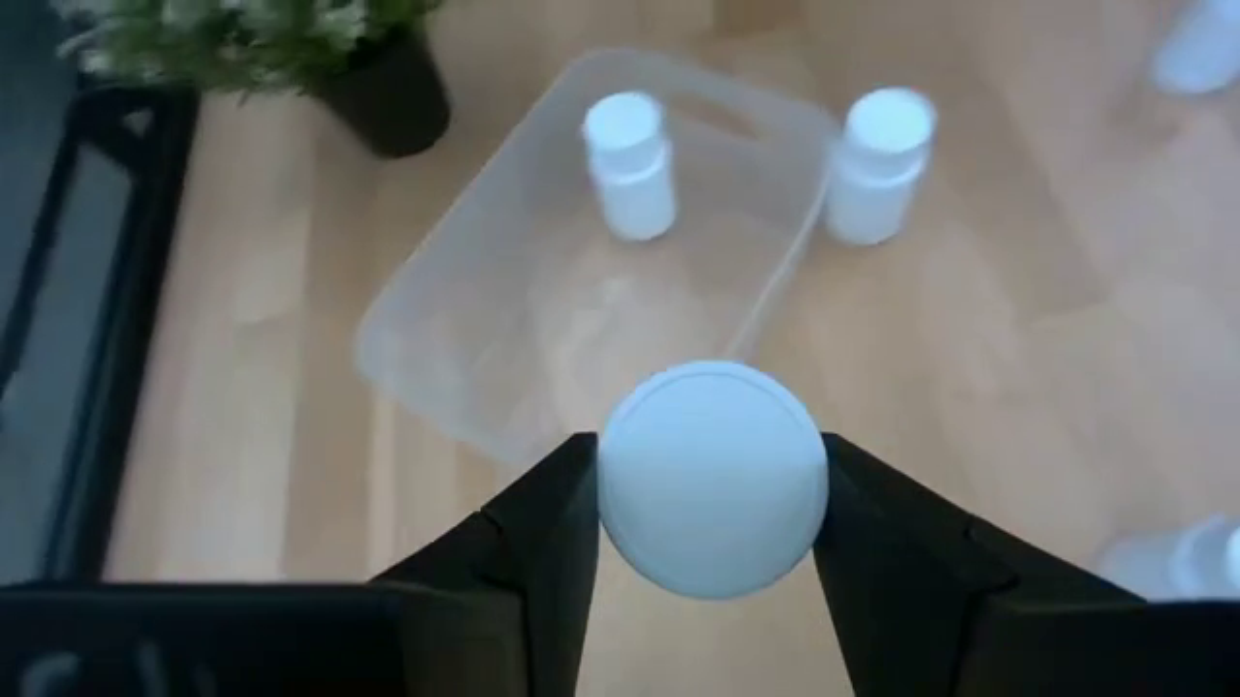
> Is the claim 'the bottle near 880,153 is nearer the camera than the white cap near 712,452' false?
Yes
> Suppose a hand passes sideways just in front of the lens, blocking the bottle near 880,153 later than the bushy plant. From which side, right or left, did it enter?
Left
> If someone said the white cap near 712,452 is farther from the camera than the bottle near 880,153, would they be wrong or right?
Wrong
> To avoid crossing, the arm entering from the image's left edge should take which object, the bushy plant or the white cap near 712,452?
The bushy plant
